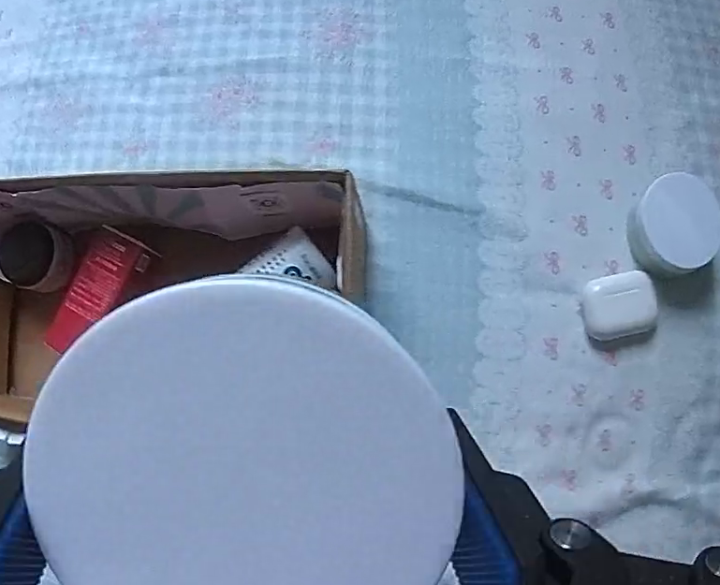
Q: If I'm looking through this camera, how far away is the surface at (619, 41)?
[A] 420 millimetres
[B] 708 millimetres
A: [A]
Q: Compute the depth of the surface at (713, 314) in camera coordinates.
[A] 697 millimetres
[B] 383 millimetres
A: [B]
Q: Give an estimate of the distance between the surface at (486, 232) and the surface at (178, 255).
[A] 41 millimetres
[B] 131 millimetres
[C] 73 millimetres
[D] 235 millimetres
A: [D]
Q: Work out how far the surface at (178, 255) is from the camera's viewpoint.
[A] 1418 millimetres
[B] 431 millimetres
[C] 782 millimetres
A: [B]
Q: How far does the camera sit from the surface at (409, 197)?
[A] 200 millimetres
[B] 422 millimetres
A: [B]
